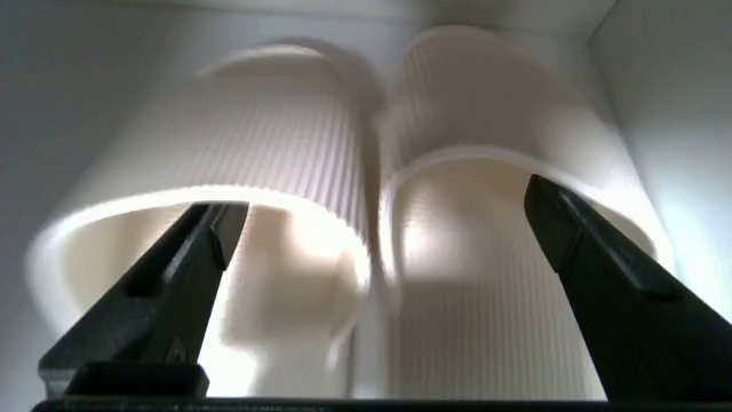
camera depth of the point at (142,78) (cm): 17
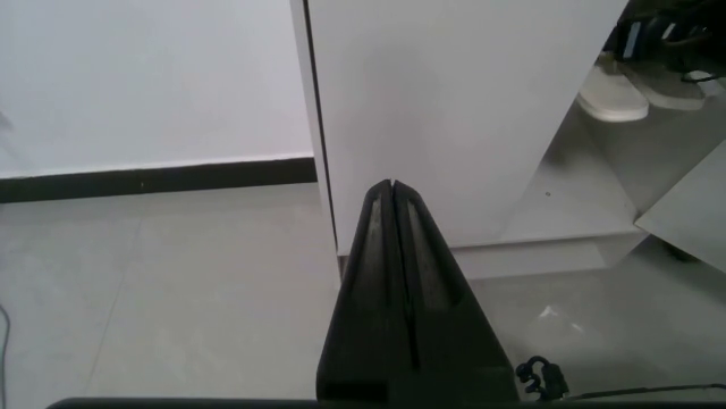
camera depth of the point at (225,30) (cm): 56
